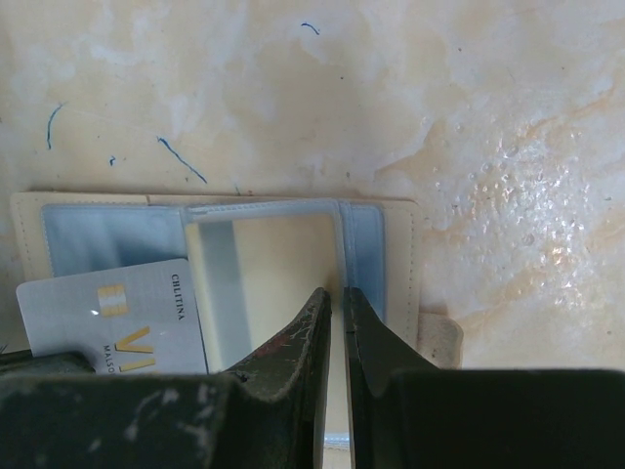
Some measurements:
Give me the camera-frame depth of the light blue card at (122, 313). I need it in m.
0.154 metres
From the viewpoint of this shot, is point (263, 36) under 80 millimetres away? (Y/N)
N
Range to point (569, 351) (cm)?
14.2 centimetres
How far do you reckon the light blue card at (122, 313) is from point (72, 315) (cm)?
1.5 centimetres
